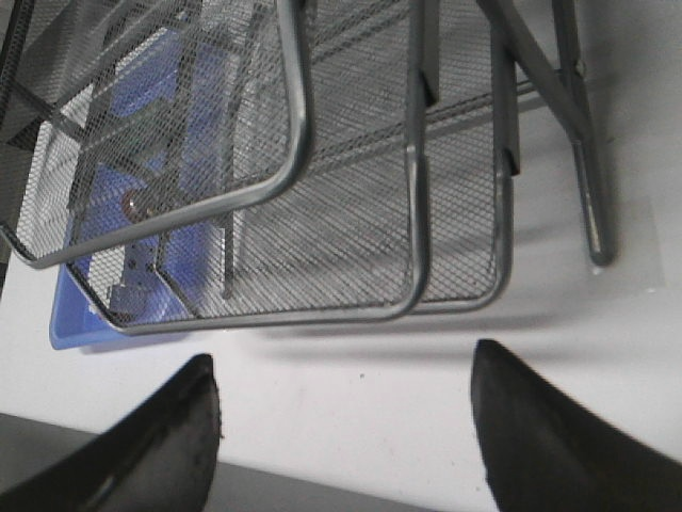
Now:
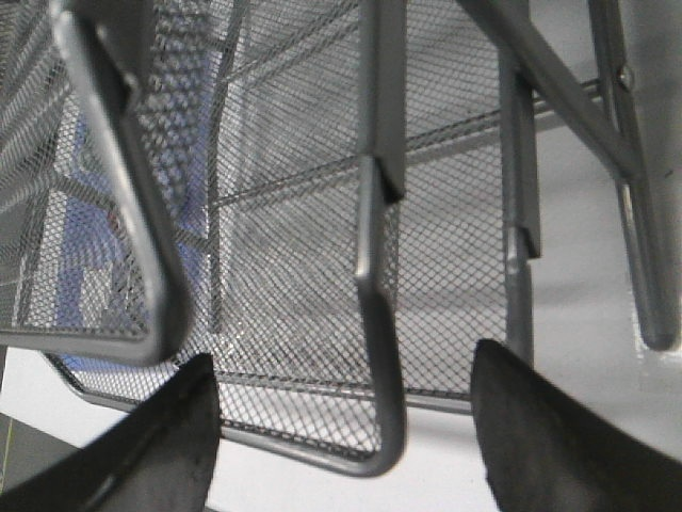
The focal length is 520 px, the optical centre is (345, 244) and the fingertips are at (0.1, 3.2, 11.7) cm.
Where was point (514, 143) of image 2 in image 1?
[502, 93]
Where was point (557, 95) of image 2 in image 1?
[532, 67]
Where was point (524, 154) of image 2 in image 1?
[509, 100]
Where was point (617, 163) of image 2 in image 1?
[573, 125]
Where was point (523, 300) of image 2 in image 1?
[507, 206]
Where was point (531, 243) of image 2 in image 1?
[513, 163]
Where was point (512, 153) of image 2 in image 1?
[500, 99]
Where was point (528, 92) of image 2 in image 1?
[511, 65]
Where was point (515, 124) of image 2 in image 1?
[502, 82]
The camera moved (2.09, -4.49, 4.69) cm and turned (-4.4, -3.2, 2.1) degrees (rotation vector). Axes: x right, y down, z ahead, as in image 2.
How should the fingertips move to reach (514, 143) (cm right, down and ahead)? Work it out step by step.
In image 1: (502, 93)
Lens distortion: small
Corrected for the turn = (502, 93) rotated by (4.4, 3.2, -2.1) degrees = (532, 39)
Disparity in y = 39 − 143 = -104 px
Pixels from centre = 39 − 244 = -205 px
Depth = (focal length × move down − pixels from centre × move ahead) ÷ disparity = (520 × (-4.49) − (-205) × 4.69) ÷ (-104) = (-2334.8 − (-961.45)) ÷ (-104) = -1373.35 ÷ (-104) = 13.2 cm
Right of the camera = (x − centre x) × depth ÷ focal length = (514 − 345) × 13.2 ÷ 520 = 4.3 cm
Down from the camera = (y − centre y) × depth ÷ focal length = (143 − 244) × 13.2 ÷ 520 = -2.6 cm
From the fingertips = (right, down, depth) − fingertips = (4.3, -2.6, 13.2) − (0.1, 3.2, 11.7) = (4.2, -5.8, 1.5) cm
Is that point where the fingertips would close? no
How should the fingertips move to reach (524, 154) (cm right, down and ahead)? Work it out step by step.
In image 1: (509, 100)
Lens distortion: small
Corrected for the turn = (509, 100) rotated by (4.4, 3.2, -2.1) degrees = (540, 46)
Disparity in y = 46 − 154 = -108 px
Pixels from centre = 46 − 244 = -198 px
Depth = (focal length × move down − pixels from centre × move ahead) ÷ disparity = (520 × (-4.49) − (-198) × 4.69) ÷ (-108) = (-2334.8 − (-928.62)) ÷ (-108) = -1406.18 ÷ (-108) = 13.0 cm
Right of the camera = (x − centre x) × depth ÷ focal length = (524 − 345) × 13.0 ÷ 520 = 4.5 cm
Down from the camera = (y − centre y) × depth ÷ focal length = (154 − 244) × 13.0 ÷ 520 = -2.2 cm
From the fingertips = (right, down, depth) − fingertips = (4.5, -2.2, 13.0) − (0.1, 3.2, 11.7) = (4.4, -5.4, 1.3) cm
Is that point where the fingertips would close? no
